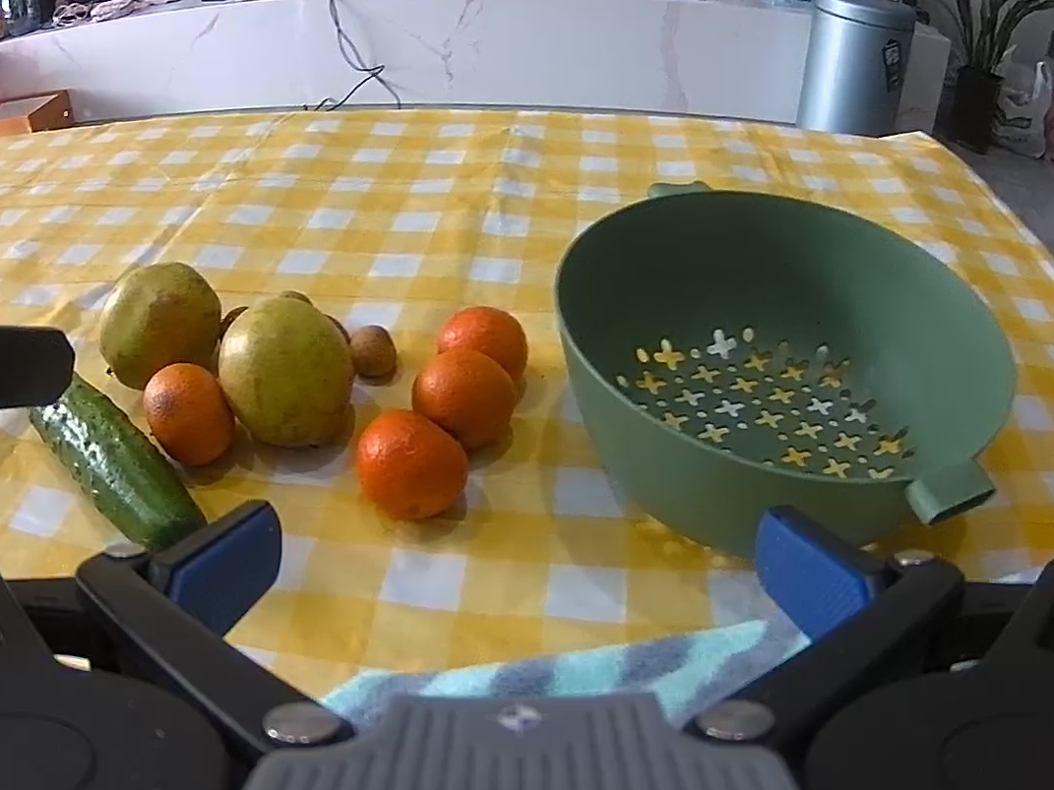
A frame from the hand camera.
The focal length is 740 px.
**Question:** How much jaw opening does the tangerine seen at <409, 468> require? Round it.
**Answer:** Approximately 0.05 meters.

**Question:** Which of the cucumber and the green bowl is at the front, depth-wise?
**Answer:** The cucumber.

